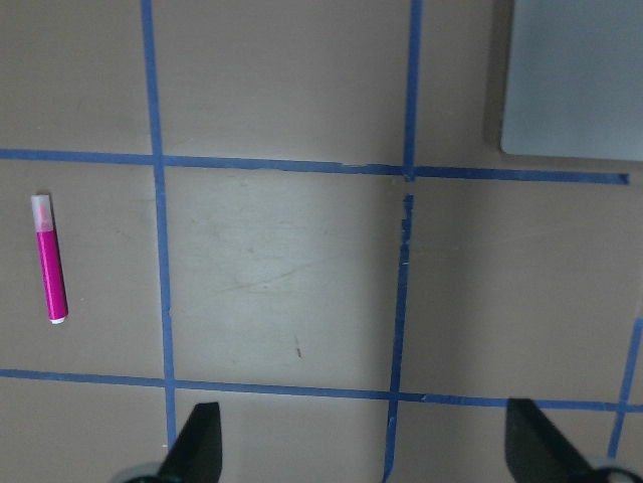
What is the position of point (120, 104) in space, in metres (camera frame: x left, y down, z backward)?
(0.181, -0.123, -0.412)

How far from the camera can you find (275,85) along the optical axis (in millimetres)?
406

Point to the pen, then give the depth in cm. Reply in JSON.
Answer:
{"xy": [48, 260], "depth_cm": 44.8}

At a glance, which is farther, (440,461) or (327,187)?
(440,461)

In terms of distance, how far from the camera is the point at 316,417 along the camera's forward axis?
50.7 centimetres

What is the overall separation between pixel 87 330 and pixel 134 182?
0.168m

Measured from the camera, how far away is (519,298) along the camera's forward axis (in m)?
0.462

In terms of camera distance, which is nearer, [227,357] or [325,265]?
[325,265]

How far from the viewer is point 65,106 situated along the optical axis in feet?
1.357

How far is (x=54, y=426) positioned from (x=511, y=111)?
57.6 centimetres

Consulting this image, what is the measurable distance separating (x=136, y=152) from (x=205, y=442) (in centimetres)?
35.6

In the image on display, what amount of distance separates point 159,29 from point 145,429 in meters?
0.411

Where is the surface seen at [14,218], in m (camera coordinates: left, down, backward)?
(0.297, -0.024, -0.445)

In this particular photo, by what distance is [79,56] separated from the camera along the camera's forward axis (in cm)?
40.1

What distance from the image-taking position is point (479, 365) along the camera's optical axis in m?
0.485

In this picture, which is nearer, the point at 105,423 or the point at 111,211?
the point at 111,211

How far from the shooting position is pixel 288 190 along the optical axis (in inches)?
17.05

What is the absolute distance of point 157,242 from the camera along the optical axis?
0.450 metres
